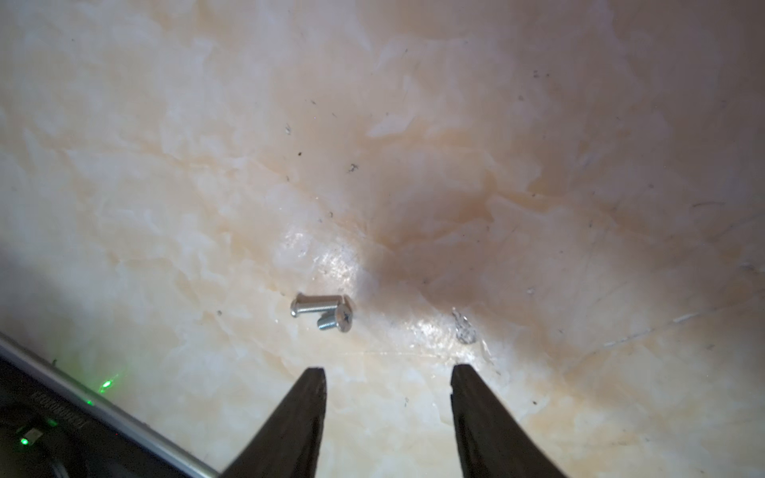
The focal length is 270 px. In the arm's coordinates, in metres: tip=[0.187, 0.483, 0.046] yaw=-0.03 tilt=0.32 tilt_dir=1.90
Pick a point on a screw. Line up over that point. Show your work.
Screw: pixel (306, 304)
Spot straight below the gripper: (393, 337)
Gap right in the picture ≈ -0.041 m
Gap up in the picture ≈ 0.014 m
Picture right, in the arm's axes = (cos(yaw), sin(yaw)) = (cos(-0.03), sin(-0.03)) = (1.000, -0.030)
Picture up, in the arm's axes = (-sin(yaw), cos(yaw)) = (0.030, 1.000)
Move = gap right × picture right + gap up × picture up = -0.041 × (1.000, -0.030) + 0.014 × (0.030, 1.000) = (-0.041, 0.015) m
New position = tip + move = (0.187, 0.483) + (-0.041, 0.015) = (0.146, 0.498) m
Distance to move = √((-0.041)² + 0.015²) = 0.044 m
Already lined up (within 0.02 m)? 0.044 ≥ 0.02, so no
